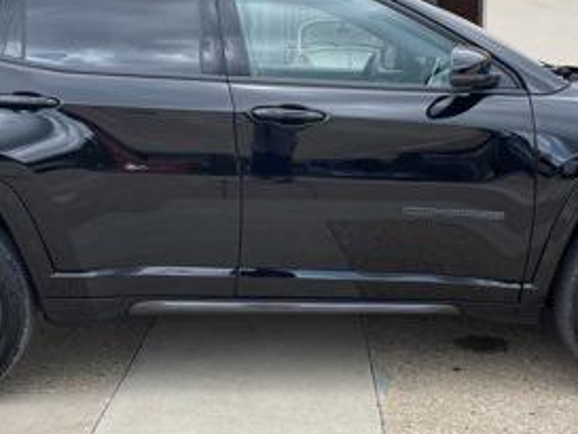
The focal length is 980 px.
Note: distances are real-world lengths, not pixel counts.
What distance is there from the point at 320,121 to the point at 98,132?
2.96ft

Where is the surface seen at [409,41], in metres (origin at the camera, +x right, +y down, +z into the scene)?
(0.51, -0.74, 4.12)

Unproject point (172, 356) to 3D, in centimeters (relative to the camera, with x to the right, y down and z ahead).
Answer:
(-55, 66, 477)

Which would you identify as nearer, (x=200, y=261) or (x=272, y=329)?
(x=200, y=261)

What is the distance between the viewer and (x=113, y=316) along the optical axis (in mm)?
4153

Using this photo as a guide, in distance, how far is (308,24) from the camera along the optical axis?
4.14m

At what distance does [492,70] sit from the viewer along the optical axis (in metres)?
4.05

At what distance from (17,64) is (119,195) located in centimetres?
70

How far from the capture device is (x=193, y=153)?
13.0 ft

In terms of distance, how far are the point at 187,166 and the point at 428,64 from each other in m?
1.10

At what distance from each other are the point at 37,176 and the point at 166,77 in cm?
66

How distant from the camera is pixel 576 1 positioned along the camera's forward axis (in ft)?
32.5

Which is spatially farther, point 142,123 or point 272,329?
point 272,329

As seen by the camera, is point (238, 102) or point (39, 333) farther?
point (39, 333)

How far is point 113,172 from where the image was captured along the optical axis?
3970mm

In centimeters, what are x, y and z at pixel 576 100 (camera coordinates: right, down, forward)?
(119, -48, 407)

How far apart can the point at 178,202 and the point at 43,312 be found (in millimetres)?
745

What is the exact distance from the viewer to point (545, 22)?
32.6ft

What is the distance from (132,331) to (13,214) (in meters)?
1.35

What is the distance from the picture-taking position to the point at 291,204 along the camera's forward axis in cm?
402

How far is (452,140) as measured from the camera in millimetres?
4010
